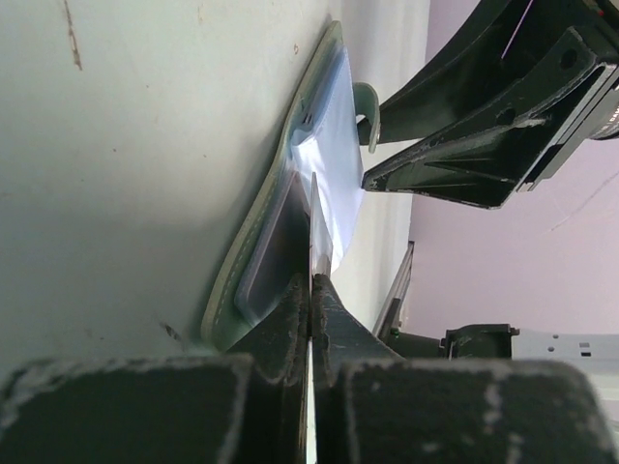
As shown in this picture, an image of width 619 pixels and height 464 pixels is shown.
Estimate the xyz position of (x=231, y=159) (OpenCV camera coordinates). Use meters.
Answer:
(-0.024, -0.022, 0.127)

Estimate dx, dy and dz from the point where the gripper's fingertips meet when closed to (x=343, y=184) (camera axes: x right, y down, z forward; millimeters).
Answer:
(16, -42, 55)

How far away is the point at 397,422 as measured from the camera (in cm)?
3.1

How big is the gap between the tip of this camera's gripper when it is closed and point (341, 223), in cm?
6.7

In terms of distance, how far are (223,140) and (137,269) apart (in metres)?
0.047

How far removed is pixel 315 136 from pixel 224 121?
0.047 meters

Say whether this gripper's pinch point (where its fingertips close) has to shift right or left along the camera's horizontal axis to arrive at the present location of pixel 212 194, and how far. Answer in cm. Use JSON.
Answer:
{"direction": "left", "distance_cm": 2.8}

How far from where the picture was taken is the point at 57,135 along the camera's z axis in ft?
0.234

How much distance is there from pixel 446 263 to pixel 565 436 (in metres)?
0.768

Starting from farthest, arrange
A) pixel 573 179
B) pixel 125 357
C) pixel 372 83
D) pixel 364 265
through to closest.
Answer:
pixel 573 179
pixel 364 265
pixel 372 83
pixel 125 357

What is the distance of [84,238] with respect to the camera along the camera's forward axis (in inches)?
3.12

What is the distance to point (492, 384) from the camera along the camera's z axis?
3.2cm

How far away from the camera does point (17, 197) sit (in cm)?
6.6

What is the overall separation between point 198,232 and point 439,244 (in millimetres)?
695

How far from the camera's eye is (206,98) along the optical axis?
11.1 centimetres

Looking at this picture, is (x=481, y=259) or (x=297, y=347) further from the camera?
(x=481, y=259)

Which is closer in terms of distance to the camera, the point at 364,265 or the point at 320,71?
the point at 320,71

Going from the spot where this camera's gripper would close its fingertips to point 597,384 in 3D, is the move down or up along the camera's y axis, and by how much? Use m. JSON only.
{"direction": "down", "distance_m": 0.125}

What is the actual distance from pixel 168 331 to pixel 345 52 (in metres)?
0.148

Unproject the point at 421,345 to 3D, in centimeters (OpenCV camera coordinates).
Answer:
(13.0, 13.2, 48.1)

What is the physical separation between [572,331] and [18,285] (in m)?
0.834

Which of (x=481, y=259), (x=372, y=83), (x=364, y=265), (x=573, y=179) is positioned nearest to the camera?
(x=372, y=83)

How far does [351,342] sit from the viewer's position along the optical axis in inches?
3.35

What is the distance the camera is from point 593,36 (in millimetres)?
167

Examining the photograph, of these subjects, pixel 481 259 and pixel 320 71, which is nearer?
pixel 320 71

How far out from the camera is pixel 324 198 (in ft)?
0.580

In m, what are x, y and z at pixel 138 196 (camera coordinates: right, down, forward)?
(-0.037, -0.008, 0.091)
